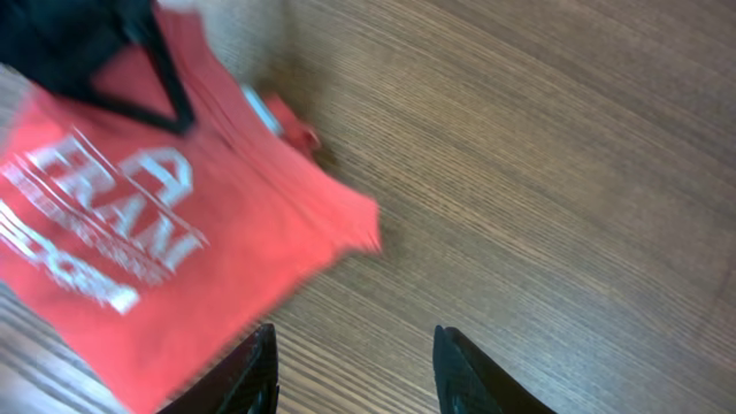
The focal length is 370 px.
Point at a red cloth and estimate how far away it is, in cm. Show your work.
Location: (167, 229)
Edge pixels: (48, 320), (258, 121)
Apparent size = √((258 − 48)² + (320 − 121)²) = 289 px
Real size ≈ 19.7 cm
Depth = focal length × real size ÷ apparent size = 370 × 19.7 ÷ 289 = 25.2 cm
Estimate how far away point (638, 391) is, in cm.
27.1
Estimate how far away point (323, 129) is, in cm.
28.8
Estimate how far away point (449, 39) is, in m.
0.304
